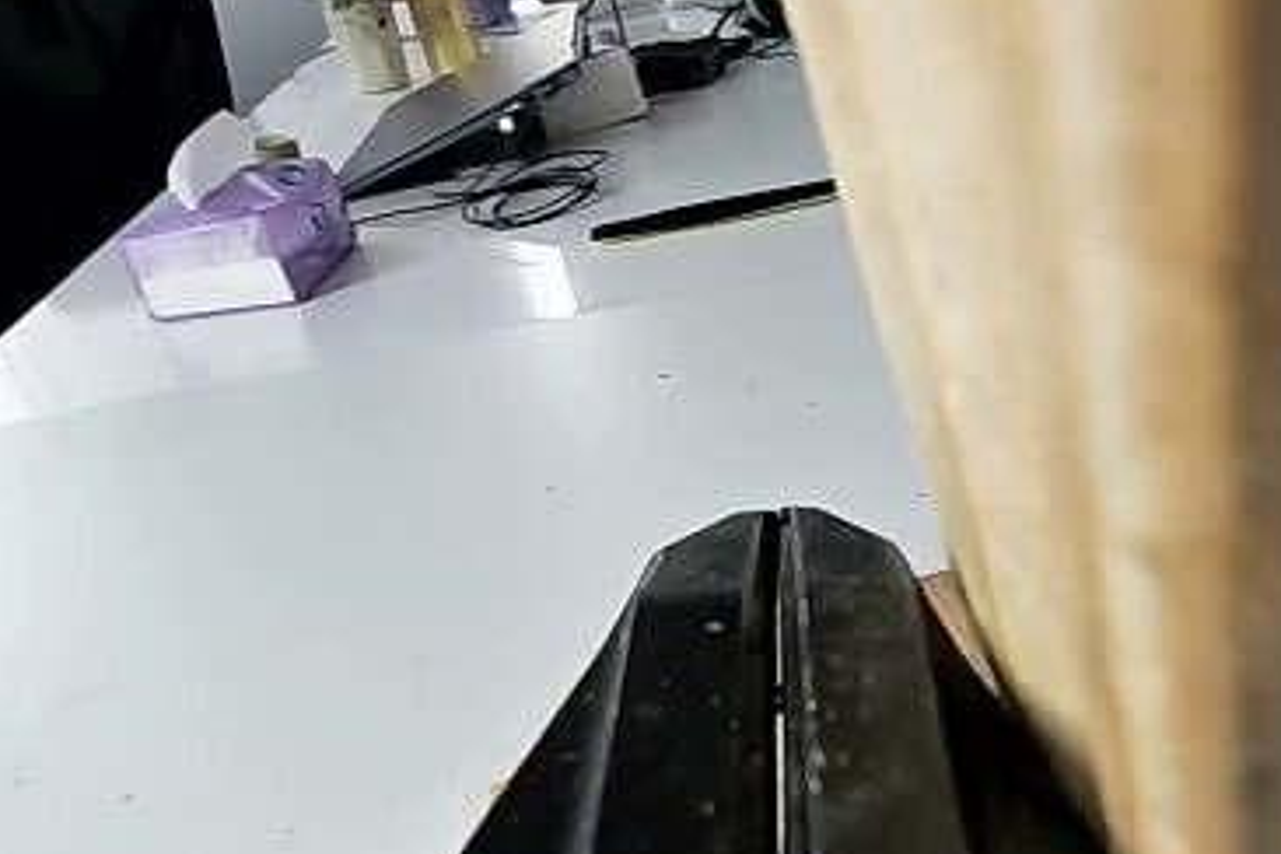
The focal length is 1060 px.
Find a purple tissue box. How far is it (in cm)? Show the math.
Pixel: (267, 236)
Endpoints: (136, 286), (342, 207)
Size in the image = √((342 − 136)² + (286 − 207)²) = 221 px
True size ≈ 13.5 cm
Distance from the camera = focal length × true size / size in the image = 1060 × 13.5 / 221 = 64.8 cm
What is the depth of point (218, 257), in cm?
64.9
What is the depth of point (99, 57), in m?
1.492
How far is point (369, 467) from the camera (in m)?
0.470
